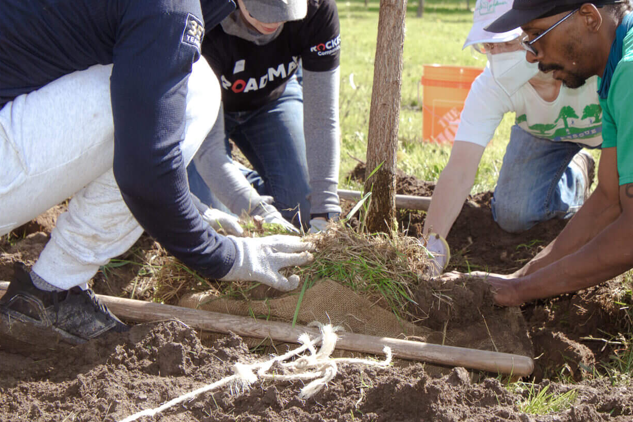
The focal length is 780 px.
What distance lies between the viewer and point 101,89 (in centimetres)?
237

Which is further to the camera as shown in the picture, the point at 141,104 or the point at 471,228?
the point at 471,228

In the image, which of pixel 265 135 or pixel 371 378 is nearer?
pixel 371 378

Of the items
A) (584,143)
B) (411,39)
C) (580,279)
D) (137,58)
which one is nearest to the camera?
(137,58)

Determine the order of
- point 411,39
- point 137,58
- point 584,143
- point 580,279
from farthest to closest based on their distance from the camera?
1. point 411,39
2. point 584,143
3. point 580,279
4. point 137,58

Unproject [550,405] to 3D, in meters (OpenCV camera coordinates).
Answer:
(0.66, 0.55, 2.19)

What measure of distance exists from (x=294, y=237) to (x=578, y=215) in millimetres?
1071

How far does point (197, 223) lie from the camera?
2.34 metres

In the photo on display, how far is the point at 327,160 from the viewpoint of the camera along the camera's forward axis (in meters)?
3.55

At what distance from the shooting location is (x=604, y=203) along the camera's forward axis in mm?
2827

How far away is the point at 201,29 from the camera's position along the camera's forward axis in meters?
2.17

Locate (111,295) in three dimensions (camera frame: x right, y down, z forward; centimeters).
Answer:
(-81, 33, 326)

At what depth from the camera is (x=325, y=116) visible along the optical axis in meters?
3.54

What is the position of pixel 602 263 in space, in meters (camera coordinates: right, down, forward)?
(0.89, 0.16, 2.37)

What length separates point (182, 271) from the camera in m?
3.07

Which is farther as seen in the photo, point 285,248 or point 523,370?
point 285,248

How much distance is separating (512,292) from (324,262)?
2.24 ft

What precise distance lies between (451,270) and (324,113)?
907mm

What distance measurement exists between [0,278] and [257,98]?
1.49 metres

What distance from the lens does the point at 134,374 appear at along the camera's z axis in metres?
2.40

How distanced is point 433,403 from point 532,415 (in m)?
0.26

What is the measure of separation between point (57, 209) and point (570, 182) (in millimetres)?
2642

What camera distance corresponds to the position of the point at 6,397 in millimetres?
2324
